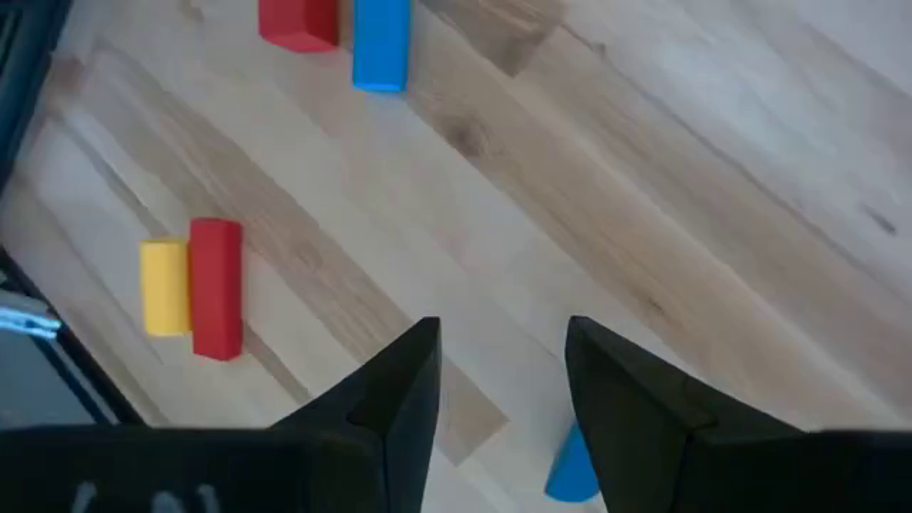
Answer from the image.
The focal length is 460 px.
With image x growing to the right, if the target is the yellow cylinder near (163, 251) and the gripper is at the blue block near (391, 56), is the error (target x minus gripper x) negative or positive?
Negative.
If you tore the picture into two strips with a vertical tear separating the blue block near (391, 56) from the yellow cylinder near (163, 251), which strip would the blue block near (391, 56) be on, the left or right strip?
Right.
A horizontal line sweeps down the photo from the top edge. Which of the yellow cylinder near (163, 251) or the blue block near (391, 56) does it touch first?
The blue block.
